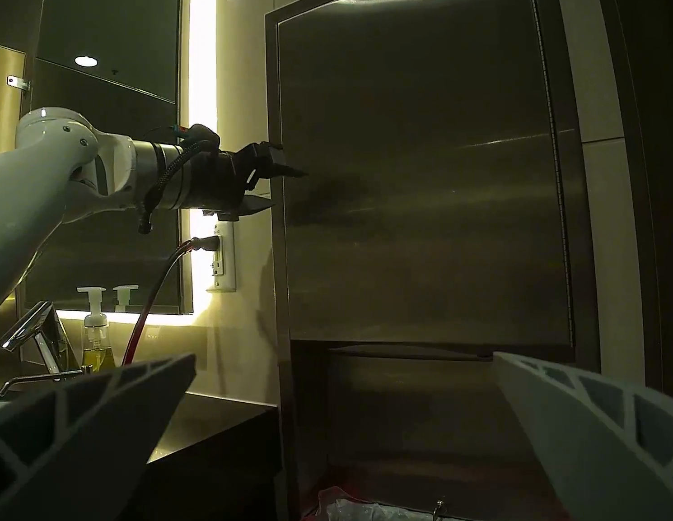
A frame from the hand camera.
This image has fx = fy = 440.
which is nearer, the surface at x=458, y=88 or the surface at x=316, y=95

surface at x=458, y=88

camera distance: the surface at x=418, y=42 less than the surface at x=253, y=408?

yes

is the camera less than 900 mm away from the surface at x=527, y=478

yes

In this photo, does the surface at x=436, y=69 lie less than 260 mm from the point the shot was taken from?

no

